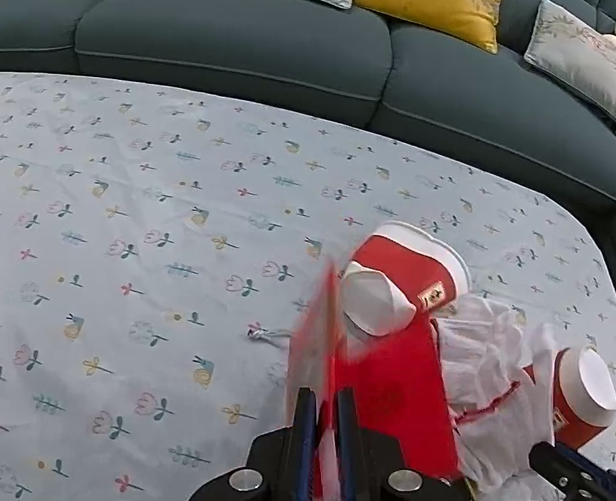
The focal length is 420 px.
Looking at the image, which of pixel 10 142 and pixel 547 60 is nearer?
pixel 10 142

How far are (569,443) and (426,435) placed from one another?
0.166 metres

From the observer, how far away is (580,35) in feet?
2.940

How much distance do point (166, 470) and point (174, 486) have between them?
0.034 feet

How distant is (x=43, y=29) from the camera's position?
2.377ft

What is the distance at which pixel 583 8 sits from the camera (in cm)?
104.7

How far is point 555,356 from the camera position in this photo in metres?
0.227

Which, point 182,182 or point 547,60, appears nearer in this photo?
point 182,182

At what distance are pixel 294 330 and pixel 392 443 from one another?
197mm

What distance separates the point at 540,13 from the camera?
0.998 metres

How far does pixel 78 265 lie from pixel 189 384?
0.420 feet

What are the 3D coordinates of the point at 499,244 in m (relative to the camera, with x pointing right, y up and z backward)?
(0.196, 0.010, -0.398)

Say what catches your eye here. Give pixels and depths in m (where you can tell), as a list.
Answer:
- red envelope (392, 393)
- teal sofa (223, 34): 0.755 m
- floral tablecloth (20, 258): 0.271 m

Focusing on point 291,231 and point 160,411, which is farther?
point 291,231

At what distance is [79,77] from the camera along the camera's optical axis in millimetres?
444

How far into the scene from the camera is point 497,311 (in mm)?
286

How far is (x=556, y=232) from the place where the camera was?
1.443 ft

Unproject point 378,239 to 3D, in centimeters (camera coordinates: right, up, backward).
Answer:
(5.5, 0.9, -32.5)
